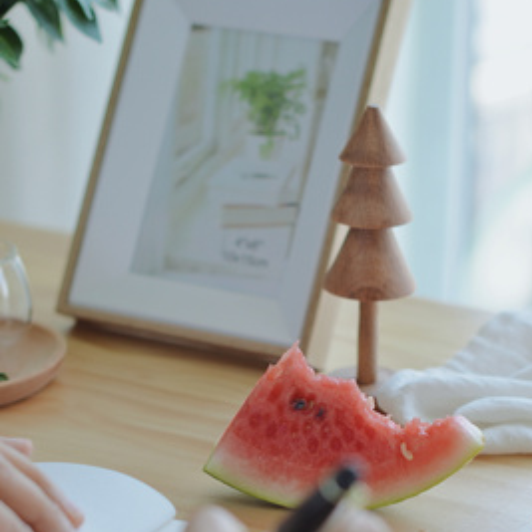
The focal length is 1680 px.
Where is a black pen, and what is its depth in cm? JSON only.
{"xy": [311, 513], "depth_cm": 74.3}
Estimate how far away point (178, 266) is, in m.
1.276
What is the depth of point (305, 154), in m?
1.242
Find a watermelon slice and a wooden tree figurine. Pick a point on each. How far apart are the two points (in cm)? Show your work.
Watermelon slice: pixel (329, 437), depth: about 103.4 cm
Wooden tree figurine: pixel (371, 234), depth: about 112.1 cm
Difference in the image plane: about 13.8 cm
Depth difference = 112.1 - 103.4 = 8.7 cm
Distance = sqrt(difference in the image plane^2 + depth difference^2) = sqrt(13.8^2 + 8.7^2) = 16.3 cm
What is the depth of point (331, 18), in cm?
123.4
